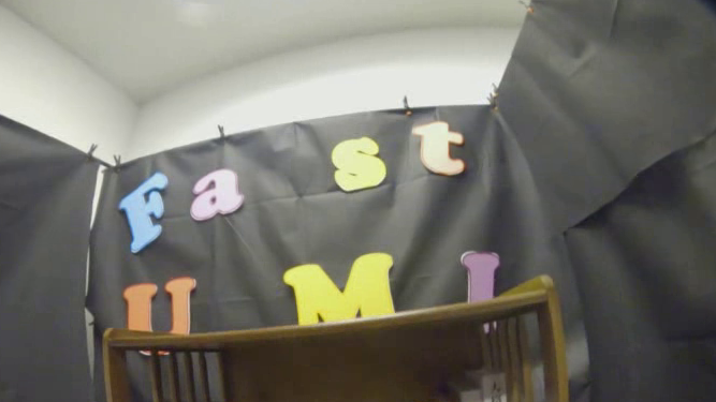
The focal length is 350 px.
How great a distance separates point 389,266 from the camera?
1.040m

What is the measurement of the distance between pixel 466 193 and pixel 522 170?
0.849ft

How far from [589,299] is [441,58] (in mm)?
1751

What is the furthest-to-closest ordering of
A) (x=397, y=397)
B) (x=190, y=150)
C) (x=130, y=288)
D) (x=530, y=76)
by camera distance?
1. (x=190, y=150)
2. (x=530, y=76)
3. (x=130, y=288)
4. (x=397, y=397)

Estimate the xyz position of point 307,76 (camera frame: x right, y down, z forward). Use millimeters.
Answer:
(-280, -902, 2000)

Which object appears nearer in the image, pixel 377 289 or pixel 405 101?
pixel 377 289

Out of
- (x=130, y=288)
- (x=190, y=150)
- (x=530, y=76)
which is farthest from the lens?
(x=190, y=150)

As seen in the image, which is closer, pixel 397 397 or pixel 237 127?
pixel 397 397

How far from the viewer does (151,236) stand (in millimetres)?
1120

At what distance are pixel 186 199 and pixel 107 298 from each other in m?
0.523

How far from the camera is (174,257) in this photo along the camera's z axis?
3.508 feet

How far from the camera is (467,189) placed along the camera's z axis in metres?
1.173

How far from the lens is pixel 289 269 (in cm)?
105.3

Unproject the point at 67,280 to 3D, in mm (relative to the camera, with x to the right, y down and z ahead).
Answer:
(-1028, 254, 873)

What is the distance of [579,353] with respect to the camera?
79.1 centimetres

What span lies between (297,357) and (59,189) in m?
1.192

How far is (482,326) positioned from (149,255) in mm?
1112

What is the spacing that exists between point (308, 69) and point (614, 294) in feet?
6.749

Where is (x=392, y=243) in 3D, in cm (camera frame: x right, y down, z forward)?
(10.9, 15.2, 108.0)

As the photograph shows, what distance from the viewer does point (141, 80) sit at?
2.138 m

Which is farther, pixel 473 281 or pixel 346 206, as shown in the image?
pixel 346 206

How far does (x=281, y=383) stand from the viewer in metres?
0.576

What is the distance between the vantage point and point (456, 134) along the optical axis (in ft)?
4.303
